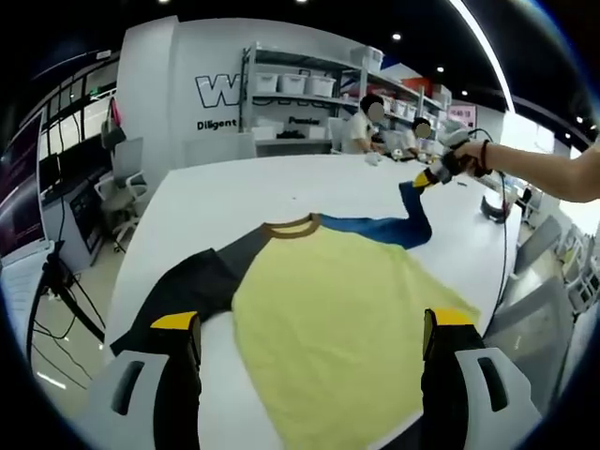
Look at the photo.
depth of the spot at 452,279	32 cm
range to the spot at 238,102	217 cm
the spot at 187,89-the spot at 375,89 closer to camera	the spot at 187,89
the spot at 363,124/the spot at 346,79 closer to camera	the spot at 363,124
